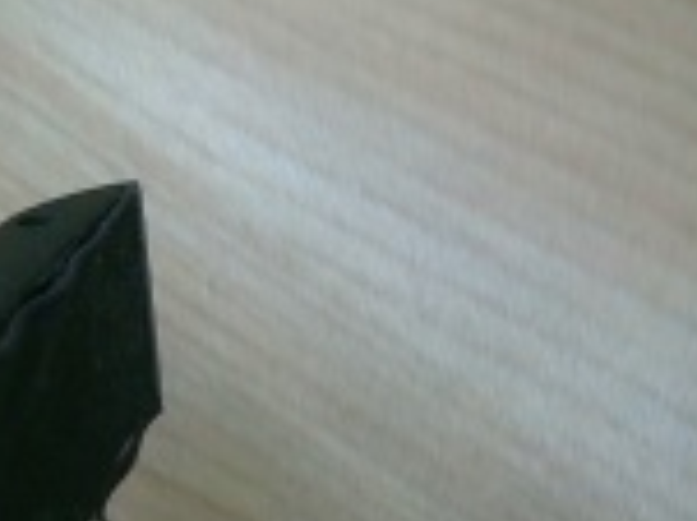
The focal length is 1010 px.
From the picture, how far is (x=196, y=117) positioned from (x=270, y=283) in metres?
0.026

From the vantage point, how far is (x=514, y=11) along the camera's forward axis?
0.136m

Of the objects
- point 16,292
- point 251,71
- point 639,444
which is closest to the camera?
point 16,292

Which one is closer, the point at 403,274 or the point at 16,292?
the point at 16,292

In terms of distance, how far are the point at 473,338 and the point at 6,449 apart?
0.208 ft

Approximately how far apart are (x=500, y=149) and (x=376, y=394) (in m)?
0.035

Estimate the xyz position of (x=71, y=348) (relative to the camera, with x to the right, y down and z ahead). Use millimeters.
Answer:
(-21, 7, 82)

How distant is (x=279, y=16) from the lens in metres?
0.141

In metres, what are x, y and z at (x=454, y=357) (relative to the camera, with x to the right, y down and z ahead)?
(0.013, 0.012, 0.124)

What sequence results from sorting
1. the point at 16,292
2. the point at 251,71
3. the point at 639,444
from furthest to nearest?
the point at 251,71, the point at 639,444, the point at 16,292

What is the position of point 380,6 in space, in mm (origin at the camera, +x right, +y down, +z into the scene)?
(5, -36, 139)

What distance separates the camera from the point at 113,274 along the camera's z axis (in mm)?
89

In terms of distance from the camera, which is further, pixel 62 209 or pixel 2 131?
pixel 2 131

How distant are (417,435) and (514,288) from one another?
0.070ft

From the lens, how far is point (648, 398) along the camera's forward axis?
11.8cm

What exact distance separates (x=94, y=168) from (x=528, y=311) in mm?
60

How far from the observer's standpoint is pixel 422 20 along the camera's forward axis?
13.8 centimetres

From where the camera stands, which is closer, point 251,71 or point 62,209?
point 62,209

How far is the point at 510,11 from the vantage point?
136 mm

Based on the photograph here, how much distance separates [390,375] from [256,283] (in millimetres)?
21

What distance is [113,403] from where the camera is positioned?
0.090m

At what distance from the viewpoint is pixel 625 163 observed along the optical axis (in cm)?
12.7

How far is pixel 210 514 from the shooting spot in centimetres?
12.3
